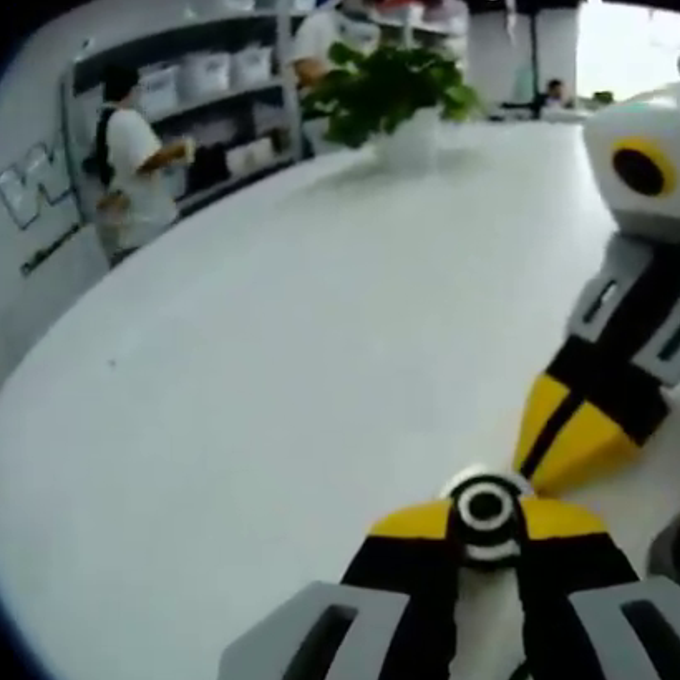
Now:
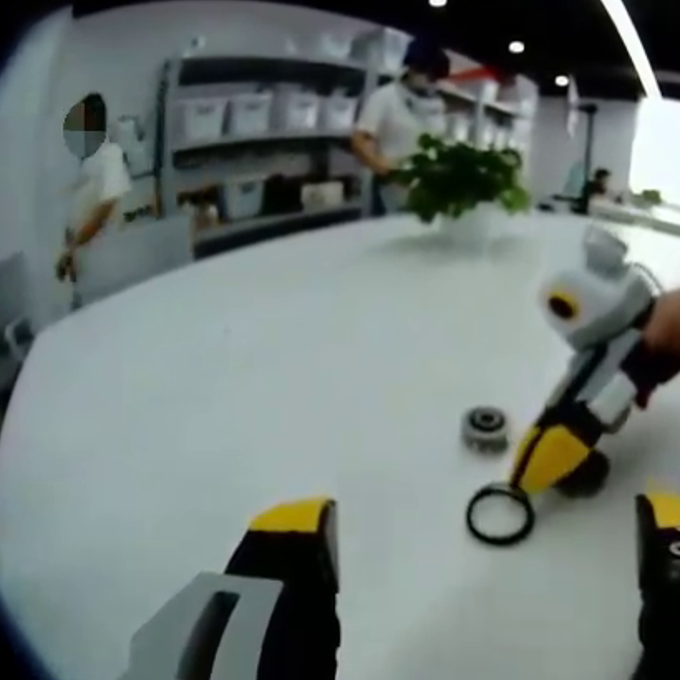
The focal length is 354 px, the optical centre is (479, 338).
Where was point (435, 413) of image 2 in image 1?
[394, 472]
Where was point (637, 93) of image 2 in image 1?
out of view
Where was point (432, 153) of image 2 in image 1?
[350, 67]
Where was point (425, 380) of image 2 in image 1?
[367, 395]
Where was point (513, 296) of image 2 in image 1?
[483, 214]
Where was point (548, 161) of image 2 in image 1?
[488, 77]
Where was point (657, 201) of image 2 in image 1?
[610, 102]
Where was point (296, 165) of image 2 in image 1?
[217, 131]
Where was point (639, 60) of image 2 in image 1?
out of view
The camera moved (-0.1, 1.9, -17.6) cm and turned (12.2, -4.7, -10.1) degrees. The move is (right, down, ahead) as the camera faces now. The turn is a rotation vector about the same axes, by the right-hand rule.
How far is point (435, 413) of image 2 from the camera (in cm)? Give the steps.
Match in image 1: (394, 472)
Lens distortion: too large to triangulate
Estimated depth ≈ 32.0 cm
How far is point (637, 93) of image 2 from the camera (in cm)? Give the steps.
Match in image 1: out of view, so can't triangulate
Estimated depth ≈ 376.9 cm
